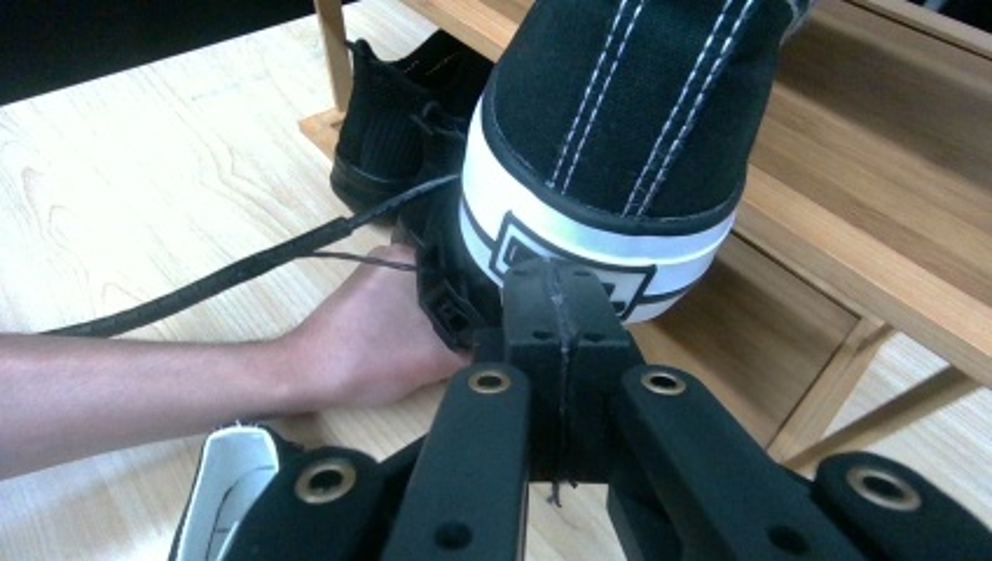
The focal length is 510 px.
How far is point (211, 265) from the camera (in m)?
0.368
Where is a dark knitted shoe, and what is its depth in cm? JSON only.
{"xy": [618, 118], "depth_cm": 13.1}
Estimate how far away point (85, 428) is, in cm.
21.2
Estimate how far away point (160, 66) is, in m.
0.504
